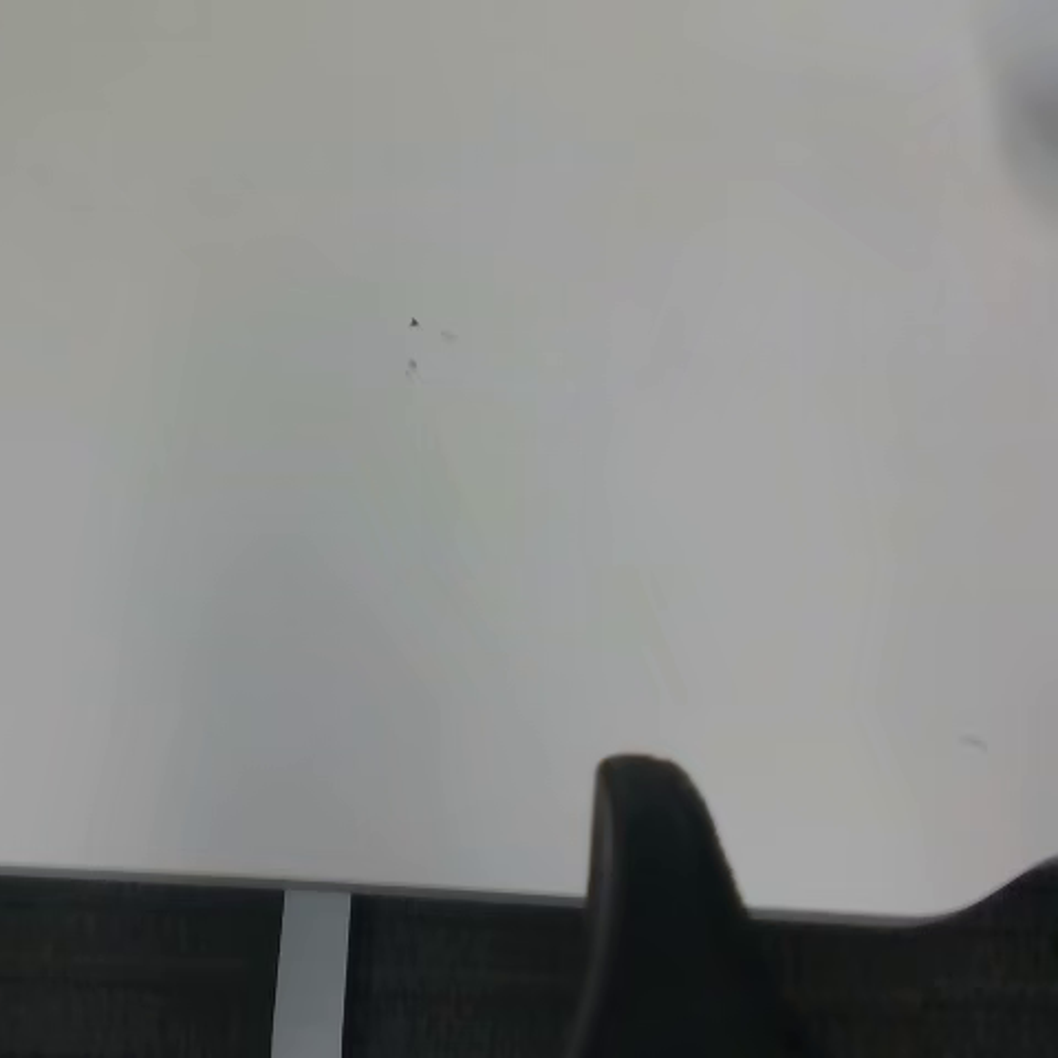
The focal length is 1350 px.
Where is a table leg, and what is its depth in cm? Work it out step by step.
Position in the image: (316, 915)
Edges: (278, 973), (344, 977)
Size in pixels = sqrt((344 - 278)^2 + (977 - 973)^2) = 66 px
True size ≈ 6.3 cm
Distance = focal length * true size / size in pixels = 1350 * 6.3 / 66 = 128.9 cm
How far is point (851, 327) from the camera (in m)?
0.554
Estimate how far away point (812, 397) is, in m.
0.541
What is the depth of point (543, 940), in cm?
130.3
